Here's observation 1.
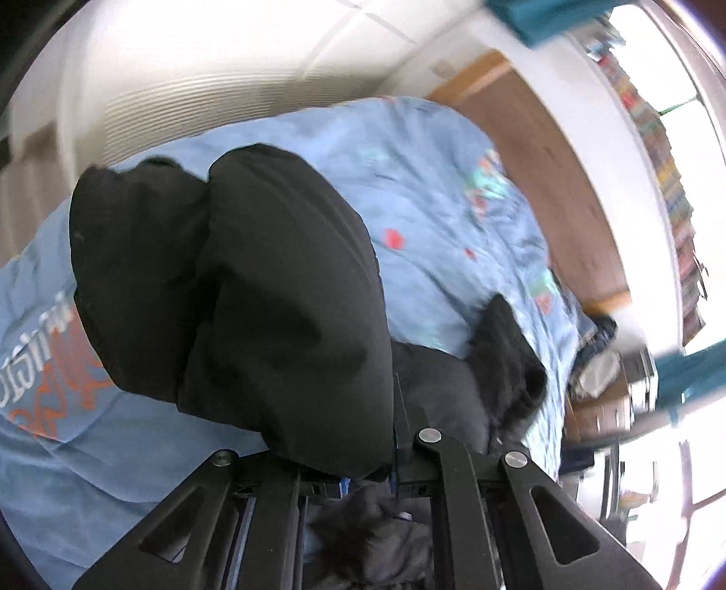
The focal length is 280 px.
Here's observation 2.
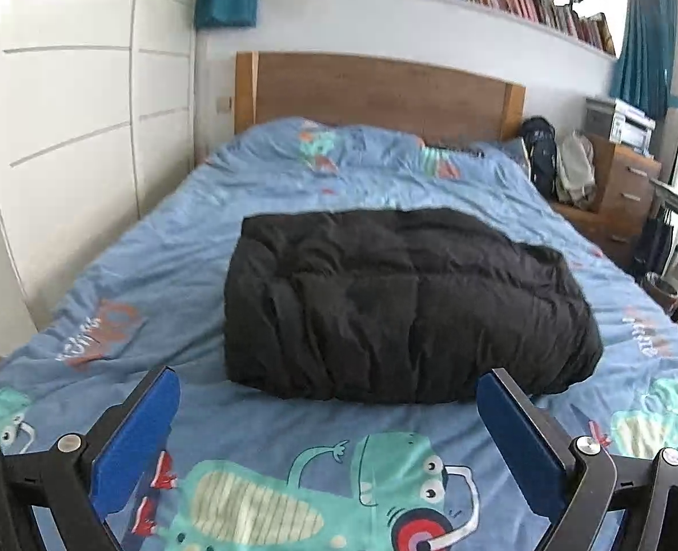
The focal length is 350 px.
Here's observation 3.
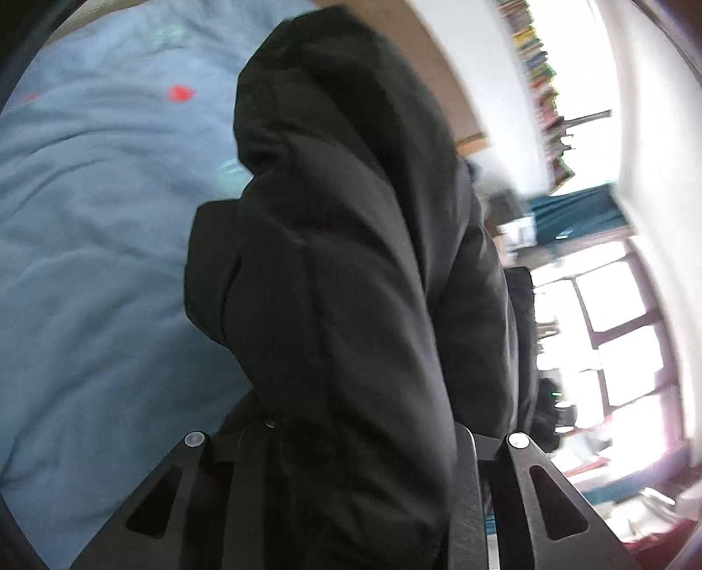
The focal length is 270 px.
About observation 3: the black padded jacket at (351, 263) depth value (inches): 2.6
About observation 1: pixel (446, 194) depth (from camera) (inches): 28.9
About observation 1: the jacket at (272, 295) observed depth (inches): 2.5
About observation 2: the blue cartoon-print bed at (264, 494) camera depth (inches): 12.2
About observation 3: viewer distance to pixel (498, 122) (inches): 49.0
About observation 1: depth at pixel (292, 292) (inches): 2.5
